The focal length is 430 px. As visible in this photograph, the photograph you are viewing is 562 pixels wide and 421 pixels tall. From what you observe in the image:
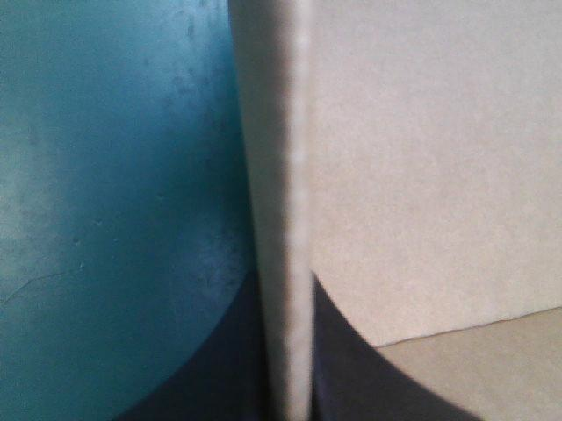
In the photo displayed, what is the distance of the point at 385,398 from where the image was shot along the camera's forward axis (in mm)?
62

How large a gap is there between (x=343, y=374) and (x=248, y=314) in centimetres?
2.7

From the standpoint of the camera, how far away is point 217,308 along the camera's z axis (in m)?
0.211

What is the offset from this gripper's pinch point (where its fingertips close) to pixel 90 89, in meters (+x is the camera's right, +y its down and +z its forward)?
(-0.082, -0.074, 0.068)

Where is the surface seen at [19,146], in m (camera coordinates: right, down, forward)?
(-0.110, -0.018, 0.187)

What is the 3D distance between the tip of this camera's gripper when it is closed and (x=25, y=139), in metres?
0.139

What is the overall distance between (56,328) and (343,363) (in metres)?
0.176

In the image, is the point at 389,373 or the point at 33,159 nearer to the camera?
the point at 389,373

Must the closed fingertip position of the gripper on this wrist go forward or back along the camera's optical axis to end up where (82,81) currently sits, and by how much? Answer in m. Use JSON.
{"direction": "forward", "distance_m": 0.067}

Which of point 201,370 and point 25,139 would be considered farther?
point 25,139

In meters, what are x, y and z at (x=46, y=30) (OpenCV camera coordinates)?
(-0.095, -0.066, 0.182)

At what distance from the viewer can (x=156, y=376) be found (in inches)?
8.43

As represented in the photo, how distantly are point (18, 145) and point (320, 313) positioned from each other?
160mm

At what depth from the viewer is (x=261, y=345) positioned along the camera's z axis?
84mm

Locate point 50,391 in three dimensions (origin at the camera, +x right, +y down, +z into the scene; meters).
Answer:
(-0.107, 0.096, 0.207)

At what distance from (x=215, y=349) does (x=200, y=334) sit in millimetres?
142

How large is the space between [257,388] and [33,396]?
19.2 cm

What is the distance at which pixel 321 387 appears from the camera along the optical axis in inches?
2.61

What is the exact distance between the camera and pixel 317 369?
2.82 inches

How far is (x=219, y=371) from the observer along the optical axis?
0.236 ft

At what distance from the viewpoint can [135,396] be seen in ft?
0.703

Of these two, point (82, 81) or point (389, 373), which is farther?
point (82, 81)

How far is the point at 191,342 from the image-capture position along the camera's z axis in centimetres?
21.3
